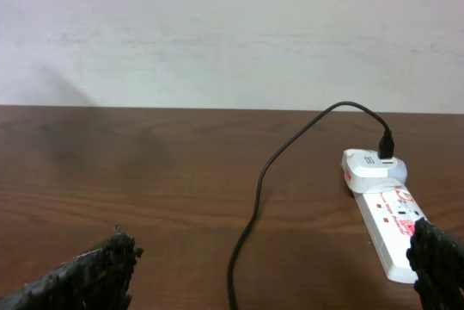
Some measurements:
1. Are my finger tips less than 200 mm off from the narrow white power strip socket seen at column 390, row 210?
no
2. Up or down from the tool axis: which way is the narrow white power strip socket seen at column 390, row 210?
down
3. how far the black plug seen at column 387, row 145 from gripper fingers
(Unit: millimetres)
284 mm
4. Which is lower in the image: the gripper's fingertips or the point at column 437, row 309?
the point at column 437, row 309
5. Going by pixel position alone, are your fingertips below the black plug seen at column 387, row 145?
yes
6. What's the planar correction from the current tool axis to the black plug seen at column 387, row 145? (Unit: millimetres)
right by 147 mm, down by 57 mm
